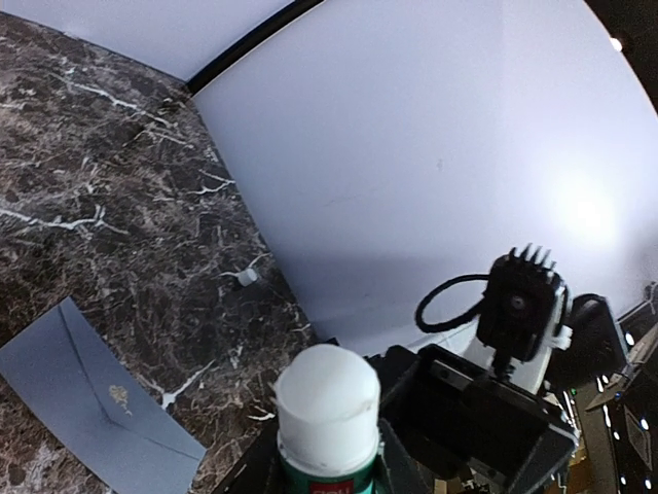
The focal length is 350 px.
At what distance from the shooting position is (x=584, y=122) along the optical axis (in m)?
0.574

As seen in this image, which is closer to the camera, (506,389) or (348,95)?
(506,389)

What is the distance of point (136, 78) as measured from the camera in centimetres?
56.5

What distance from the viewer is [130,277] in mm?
371

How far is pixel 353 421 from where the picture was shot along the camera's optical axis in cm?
6.2

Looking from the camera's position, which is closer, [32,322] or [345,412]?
[345,412]

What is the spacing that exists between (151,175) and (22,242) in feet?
0.859

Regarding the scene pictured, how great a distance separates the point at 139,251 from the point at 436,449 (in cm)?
38.9

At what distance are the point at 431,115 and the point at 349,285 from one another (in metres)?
0.407

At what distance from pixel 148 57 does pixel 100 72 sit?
0.209 metres

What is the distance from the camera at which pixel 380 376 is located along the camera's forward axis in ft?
0.585

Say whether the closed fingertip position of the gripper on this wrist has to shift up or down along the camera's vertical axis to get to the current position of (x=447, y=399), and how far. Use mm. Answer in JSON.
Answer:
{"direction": "down", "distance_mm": 38}

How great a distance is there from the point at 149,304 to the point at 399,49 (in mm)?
694

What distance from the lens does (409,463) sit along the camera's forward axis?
6.7 centimetres

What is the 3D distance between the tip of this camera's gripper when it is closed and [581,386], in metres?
0.210

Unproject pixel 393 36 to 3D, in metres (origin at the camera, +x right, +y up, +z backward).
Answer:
(0.163, 0.472, -0.679)

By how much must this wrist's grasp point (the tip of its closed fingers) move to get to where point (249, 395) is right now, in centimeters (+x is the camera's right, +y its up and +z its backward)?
(-10.0, -14.8, -35.8)

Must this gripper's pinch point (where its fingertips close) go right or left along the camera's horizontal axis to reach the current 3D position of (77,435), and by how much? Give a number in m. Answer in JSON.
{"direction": "left", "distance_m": 0.207}

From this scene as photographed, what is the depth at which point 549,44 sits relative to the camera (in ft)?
1.880

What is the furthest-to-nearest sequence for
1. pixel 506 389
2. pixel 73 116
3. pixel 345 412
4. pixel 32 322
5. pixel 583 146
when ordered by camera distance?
pixel 583 146, pixel 73 116, pixel 32 322, pixel 506 389, pixel 345 412

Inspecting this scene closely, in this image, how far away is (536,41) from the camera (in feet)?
1.910

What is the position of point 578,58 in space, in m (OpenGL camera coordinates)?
(0.572, 0.420, -0.555)

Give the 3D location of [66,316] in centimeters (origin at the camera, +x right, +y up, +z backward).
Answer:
(-23.9, -6.4, -26.9)

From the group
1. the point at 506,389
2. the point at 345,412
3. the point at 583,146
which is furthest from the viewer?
the point at 583,146

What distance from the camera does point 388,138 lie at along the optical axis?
2.336 ft

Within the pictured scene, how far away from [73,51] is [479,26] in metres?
0.801

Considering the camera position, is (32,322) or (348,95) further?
(348,95)
